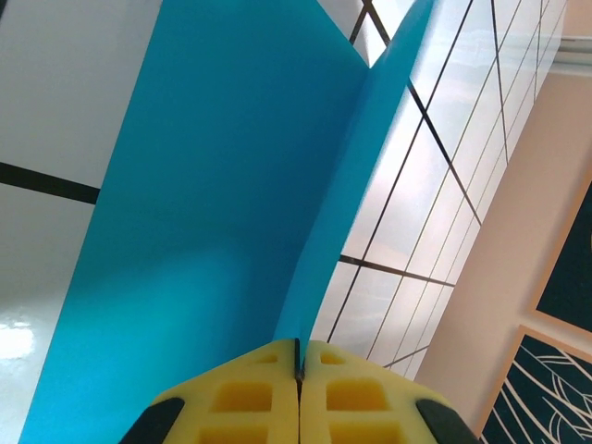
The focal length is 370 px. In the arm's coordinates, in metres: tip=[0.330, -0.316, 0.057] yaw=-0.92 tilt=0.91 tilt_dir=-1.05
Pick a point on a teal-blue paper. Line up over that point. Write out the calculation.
Teal-blue paper: pixel (235, 141)
Where the gripper would land: (186, 283)
Gap right in the picture: about 0.027 m
Gap up in the picture: about 0.040 m
Picture right, in the arm's axes = (cos(yaw), sin(yaw)) = (cos(-0.92), sin(-0.92)) = (0.606, -0.796)
Picture up, in the arm's axes = (-sin(yaw), cos(yaw)) = (0.796, 0.606)
Move = gap right * picture right + gap up * picture up = 0.027 * (0.606, -0.796) + 0.040 * (0.796, 0.606) = (0.048, 0.003) m
New position = tip + move = (0.330, -0.316) + (0.048, 0.003) = (0.378, -0.313) m
Length of the move = sqrt(0.048^2 + 0.003^2) = 0.048 m
Lined up before the move (within 0.02 m)? 0.048 >= 0.02, so no
